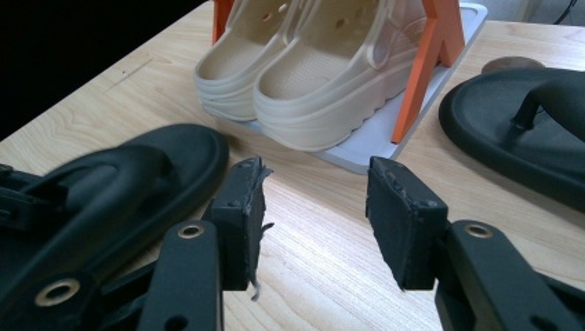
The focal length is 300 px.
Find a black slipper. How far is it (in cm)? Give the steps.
Pixel: (130, 189)
Endpoints: (95, 153), (124, 262)
Apparent size = √((124 − 95)² + (262 − 153)²) = 113 px
True size ≈ 8.8 cm
Distance from the camera = focal length × true size / apparent size = 300 × 8.8 / 113 = 23.4 cm
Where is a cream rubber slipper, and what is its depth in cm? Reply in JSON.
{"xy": [348, 91], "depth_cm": 22.9}
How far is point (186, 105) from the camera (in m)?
0.37
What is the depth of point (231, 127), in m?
0.32
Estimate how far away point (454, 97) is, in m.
0.24
